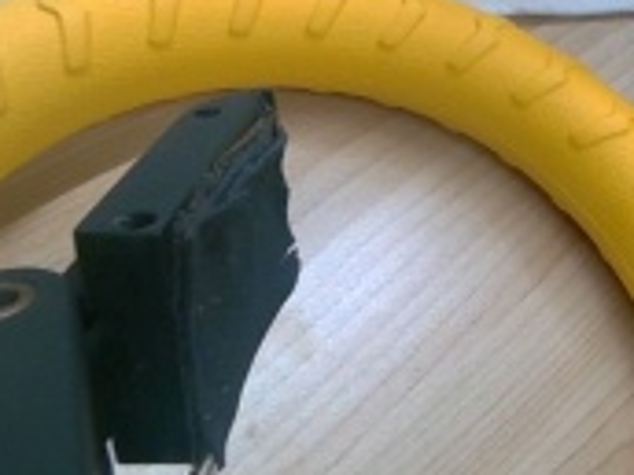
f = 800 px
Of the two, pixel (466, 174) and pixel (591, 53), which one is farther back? The more distant is pixel (591, 53).
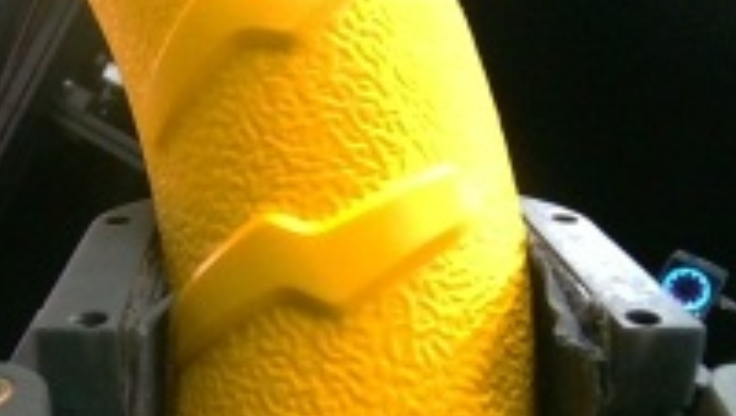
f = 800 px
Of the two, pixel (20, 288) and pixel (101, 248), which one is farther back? The more distant is pixel (20, 288).
